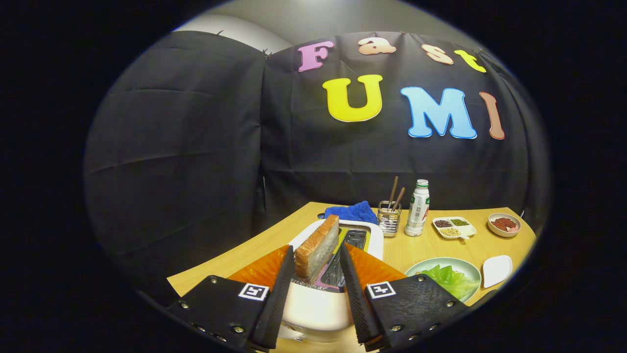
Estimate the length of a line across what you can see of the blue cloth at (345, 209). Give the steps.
Real span ≈ 16.3 cm
Opposite edges: (328, 207), (374, 213)
Span in pixels = √((374 - 328)² + (213 - 207)²) = 46 px
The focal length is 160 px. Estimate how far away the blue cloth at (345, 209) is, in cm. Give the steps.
Distance = focal length · real span / span in pixels = 160 · 16.3 / 46 = 56.7 cm
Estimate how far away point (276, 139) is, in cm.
88.1
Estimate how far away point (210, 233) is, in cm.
68.8
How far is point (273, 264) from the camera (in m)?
0.10
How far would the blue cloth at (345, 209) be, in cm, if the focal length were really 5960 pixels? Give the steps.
Distance = focal length · real span / span in pixels = 5960 · 16.3 / 46 = 2111.9 cm
